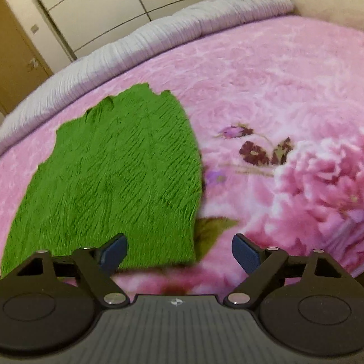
Between the spot at pixel x=133, y=29 and the grey quilt near x=129, y=58, the object deeper in the scene is the spot at pixel x=133, y=29.
The grey quilt near x=129, y=58 lies at a distance from the pink flowered bedspread near x=305, y=111 of about 80.6 cm.
The estimated depth of the pink flowered bedspread near x=305, y=111 from the camera is 25.3 cm.
Between the spot at pixel x=256, y=49 and the spot at pixel x=163, y=222, the nearer to the camera turns out to be the spot at pixel x=163, y=222.
Straight-line distance, the spot at pixel x=260, y=137 to the spot at pixel x=163, y=222: 16.0 cm.
